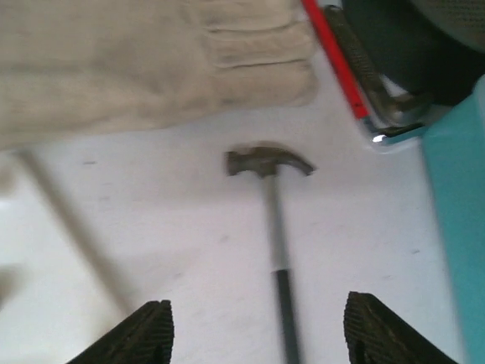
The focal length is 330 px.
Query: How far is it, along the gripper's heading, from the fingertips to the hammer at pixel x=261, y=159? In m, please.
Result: 0.151 m.
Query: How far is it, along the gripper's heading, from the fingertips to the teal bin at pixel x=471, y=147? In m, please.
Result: 0.141 m.
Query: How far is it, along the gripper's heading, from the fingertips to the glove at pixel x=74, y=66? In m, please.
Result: 0.170 m.
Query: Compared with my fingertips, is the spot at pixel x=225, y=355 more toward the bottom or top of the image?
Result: Bottom.
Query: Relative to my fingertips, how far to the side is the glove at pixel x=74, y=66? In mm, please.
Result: 127 mm to the left.
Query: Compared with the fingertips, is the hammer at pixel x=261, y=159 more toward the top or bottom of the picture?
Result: Top.
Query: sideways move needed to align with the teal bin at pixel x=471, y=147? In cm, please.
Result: 14.5 cm to the right.
